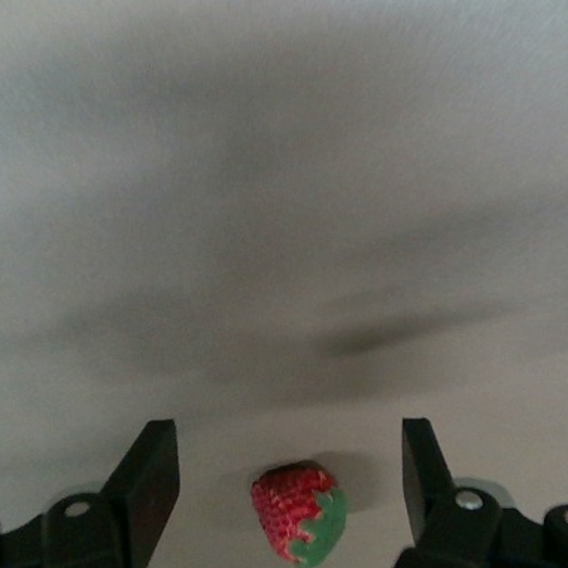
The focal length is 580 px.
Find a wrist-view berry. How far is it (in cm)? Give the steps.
Location: (298, 515)
Opposite edges: (262, 530), (344, 497)
Span in the image = √((344 - 262)² + (530 - 497)²) = 88 px
Physical span ≈ 3.3 cm
Depth = focal length × physical span / span in the image = 580 × 3.3 / 88 = 21.8 cm
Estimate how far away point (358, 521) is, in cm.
23.3
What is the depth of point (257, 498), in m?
0.224
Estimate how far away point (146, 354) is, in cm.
20.9
